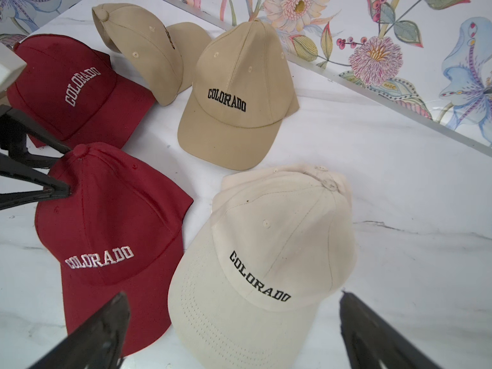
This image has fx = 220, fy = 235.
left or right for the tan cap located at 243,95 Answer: right
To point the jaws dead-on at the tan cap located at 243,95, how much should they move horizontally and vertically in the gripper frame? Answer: 1 centimeter right, 5 centimeters up
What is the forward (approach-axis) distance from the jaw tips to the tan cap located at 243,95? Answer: 30 centimeters
